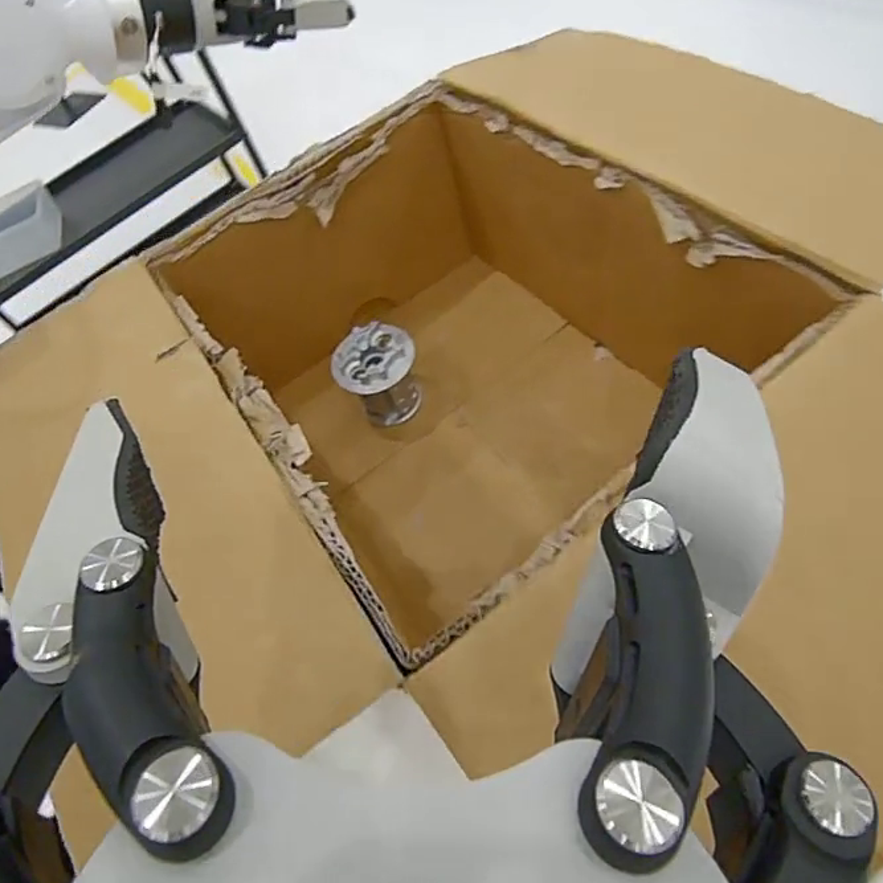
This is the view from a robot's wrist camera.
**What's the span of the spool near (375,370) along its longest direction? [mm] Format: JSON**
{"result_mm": 71}

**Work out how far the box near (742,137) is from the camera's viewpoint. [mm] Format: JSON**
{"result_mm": 321}

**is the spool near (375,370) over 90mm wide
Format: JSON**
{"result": false}

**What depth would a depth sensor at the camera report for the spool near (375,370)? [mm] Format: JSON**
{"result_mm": 416}

